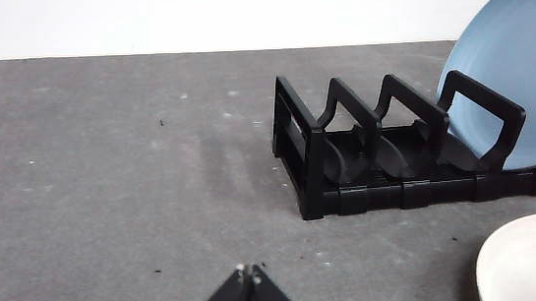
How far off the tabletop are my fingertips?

about 12 centimeters

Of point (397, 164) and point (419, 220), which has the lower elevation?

point (419, 220)

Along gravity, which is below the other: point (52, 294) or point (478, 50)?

point (52, 294)

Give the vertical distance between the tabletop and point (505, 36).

about 10 centimeters

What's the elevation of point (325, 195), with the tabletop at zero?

about 2 centimeters

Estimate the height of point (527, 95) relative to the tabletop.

about 6 centimeters

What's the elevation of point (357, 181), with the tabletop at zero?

about 2 centimeters

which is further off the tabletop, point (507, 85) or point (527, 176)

point (507, 85)

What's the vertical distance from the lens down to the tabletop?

about 21 centimeters

